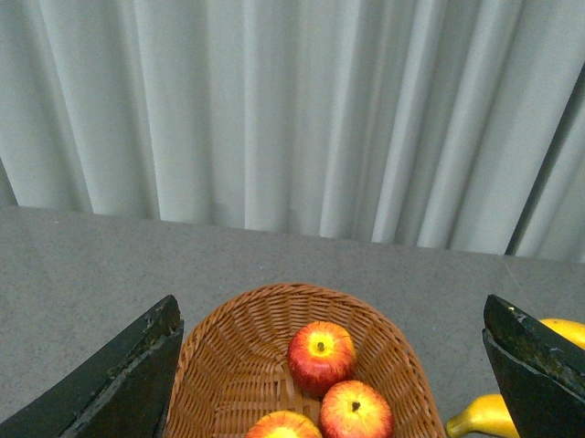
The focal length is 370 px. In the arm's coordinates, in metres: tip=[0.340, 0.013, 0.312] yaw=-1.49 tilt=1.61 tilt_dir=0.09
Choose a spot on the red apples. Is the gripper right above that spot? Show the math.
Red apples: pixel (322, 354)
Spot straight below the gripper: below the image
Offset right in the image: about 0.034 m
Offset up in the image: about 0.175 m
Image right, in the arm's axes = (cos(yaw), sin(yaw)) = (cos(-1.49), sin(-1.49)) = (0.081, -0.997)
Image up, in the arm's axes = (-sin(yaw), cos(yaw)) = (0.997, 0.081)
Move = offset right * image right + offset up * image up = 0.034 * (0.081, -0.997) + 0.175 * (0.997, 0.081) = (0.177, -0.020) m
Goal = tip + move = (0.340, 0.013) + (0.177, -0.020) = (0.517, -0.007) m
Length of the move = sqrt(0.177^2 + (-0.020)^2) = 0.178 m
Lined up (within 0.02 m)? 0.178 >= 0.02, so no
